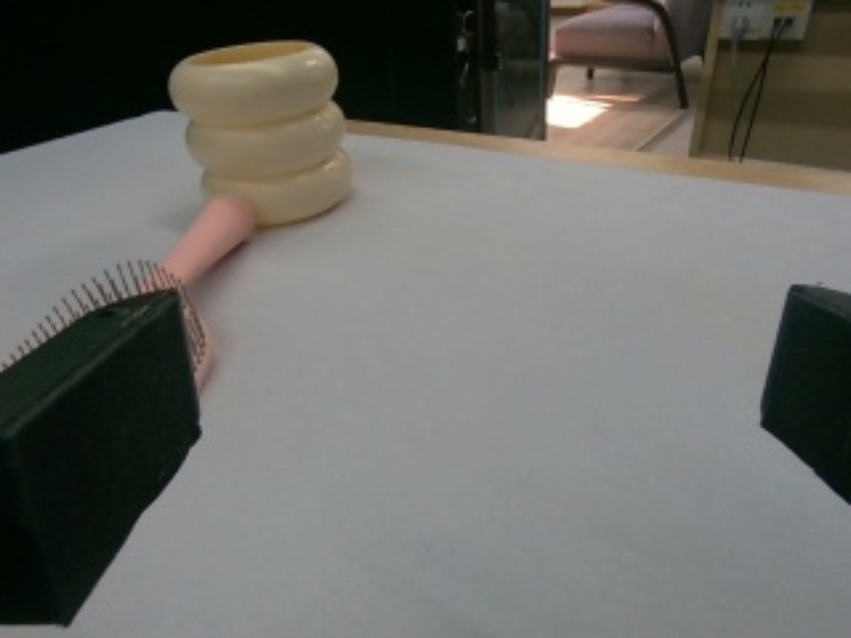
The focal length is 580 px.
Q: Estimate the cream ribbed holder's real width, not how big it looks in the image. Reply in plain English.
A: Edge to edge, the cream ribbed holder spans 9.9 centimeters.
